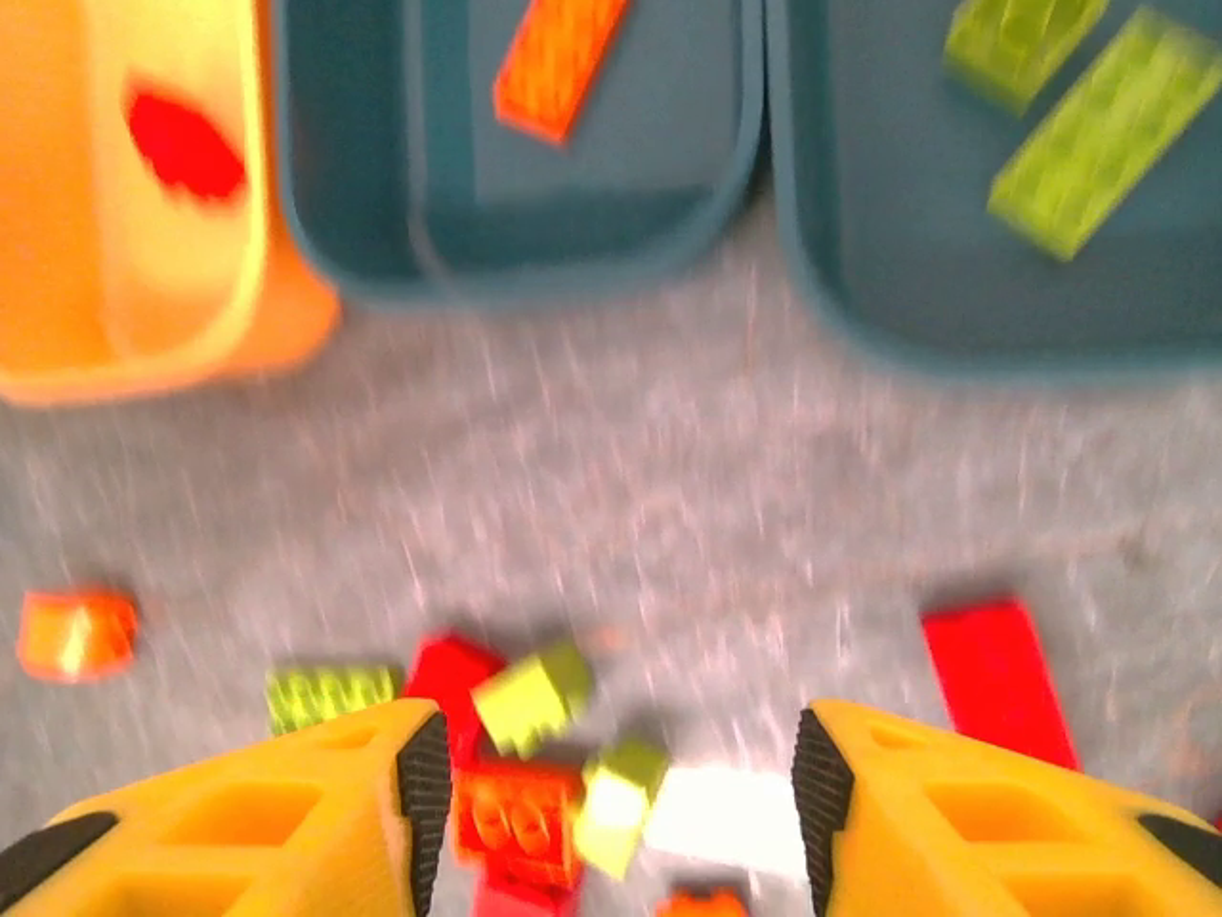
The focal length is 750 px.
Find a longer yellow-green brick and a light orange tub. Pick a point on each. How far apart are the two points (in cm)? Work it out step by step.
Longer yellow-green brick: at (1152, 81), depth ≈ 22.1 cm
Light orange tub: at (142, 287), depth ≈ 35.3 cm
Difference across the image ≈ 38.8 cm
Depth difference = 35.3 - 22.1 = 13.2 cm
Distance = √(difference across the image² + depth difference²) = √(38.8² + 13.2²) = 41.0 cm
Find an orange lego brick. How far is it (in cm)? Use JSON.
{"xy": [562, 39], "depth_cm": 27.9}
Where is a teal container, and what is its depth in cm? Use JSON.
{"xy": [417, 199], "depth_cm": 30.6}
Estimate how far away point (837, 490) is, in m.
0.262
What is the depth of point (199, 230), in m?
0.343
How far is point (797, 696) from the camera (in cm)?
26.6
